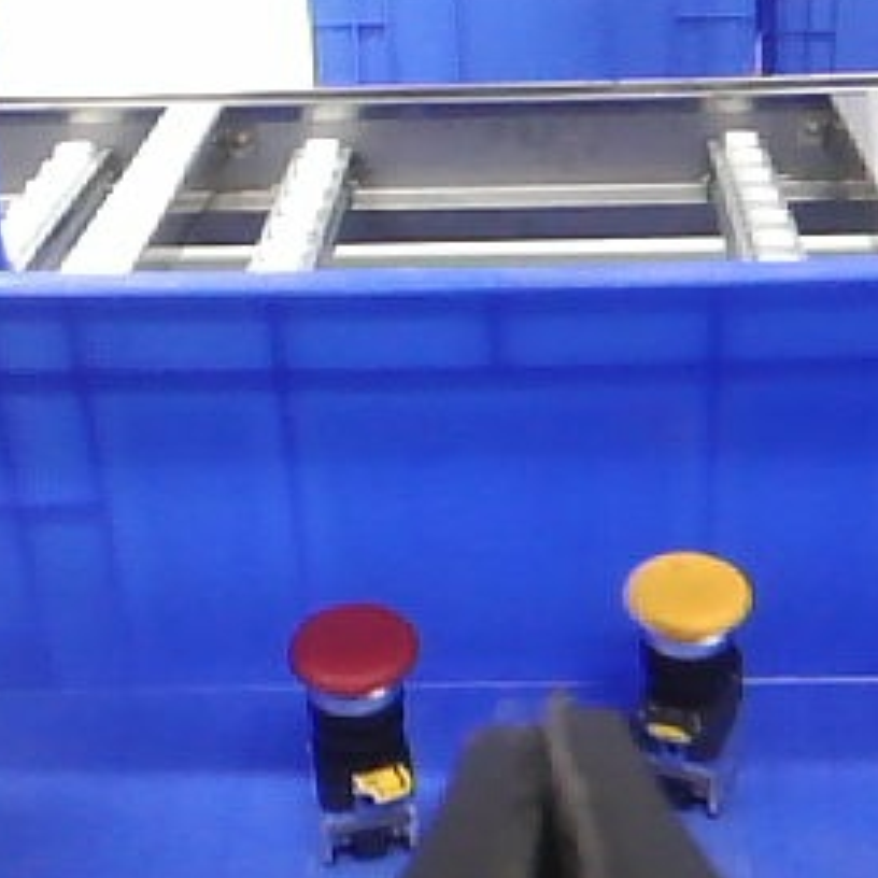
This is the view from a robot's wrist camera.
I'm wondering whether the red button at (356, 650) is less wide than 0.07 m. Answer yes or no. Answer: Yes
